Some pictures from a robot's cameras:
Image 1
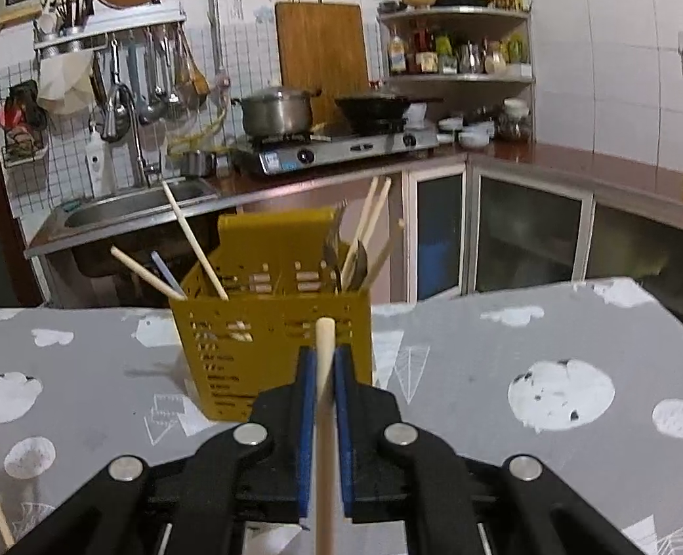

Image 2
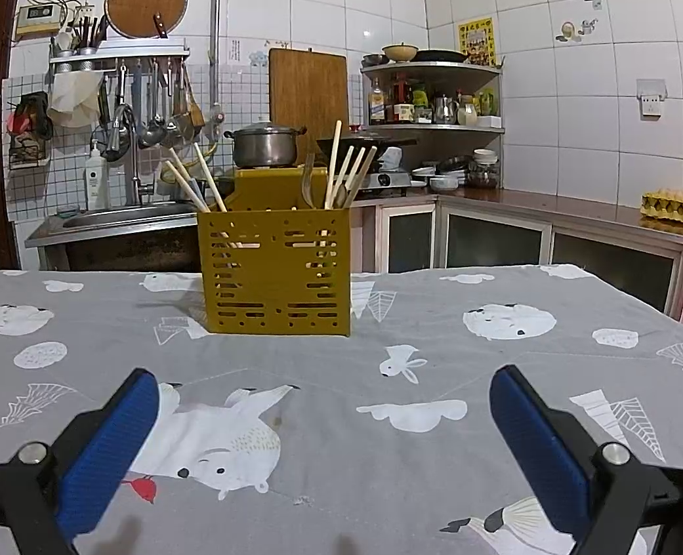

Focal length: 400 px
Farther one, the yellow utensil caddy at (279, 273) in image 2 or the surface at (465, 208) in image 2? The surface at (465, 208) in image 2.
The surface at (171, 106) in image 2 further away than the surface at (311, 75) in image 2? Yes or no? No.
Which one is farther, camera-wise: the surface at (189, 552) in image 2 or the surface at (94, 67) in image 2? The surface at (94, 67) in image 2.
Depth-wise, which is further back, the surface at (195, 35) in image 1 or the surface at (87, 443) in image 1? The surface at (195, 35) in image 1.
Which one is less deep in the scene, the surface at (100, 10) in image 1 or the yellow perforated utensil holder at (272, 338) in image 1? The yellow perforated utensil holder at (272, 338) in image 1.
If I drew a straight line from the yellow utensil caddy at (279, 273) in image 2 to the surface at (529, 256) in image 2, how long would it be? 47.8 inches.
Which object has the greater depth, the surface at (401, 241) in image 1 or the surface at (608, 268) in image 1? The surface at (401, 241) in image 1.
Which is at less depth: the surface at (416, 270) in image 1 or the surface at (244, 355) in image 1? The surface at (244, 355) in image 1.
